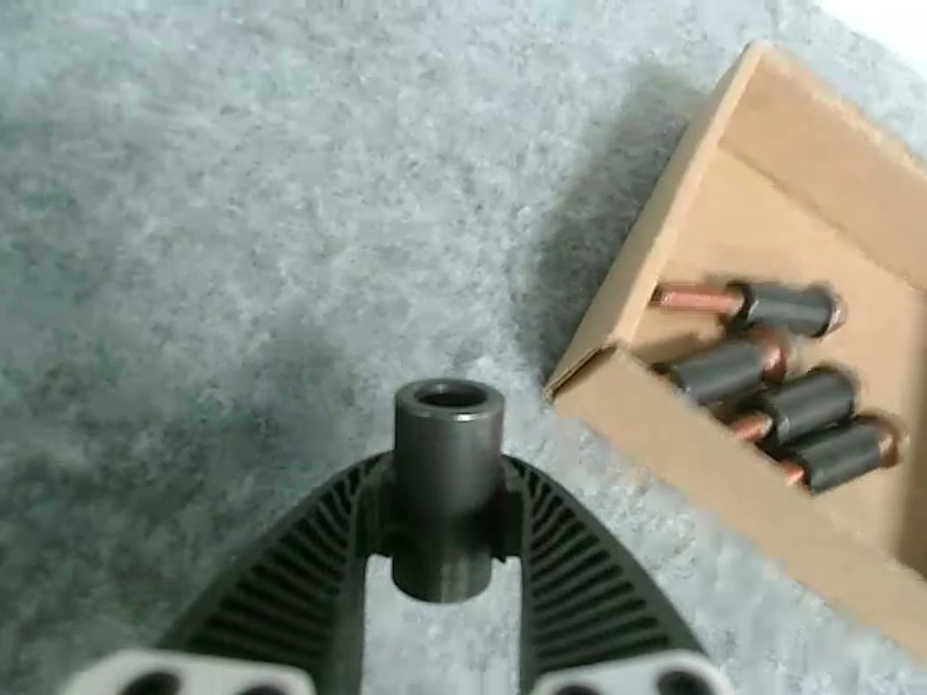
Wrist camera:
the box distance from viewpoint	173 mm.
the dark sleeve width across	19 mm.
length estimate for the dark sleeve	39 mm.
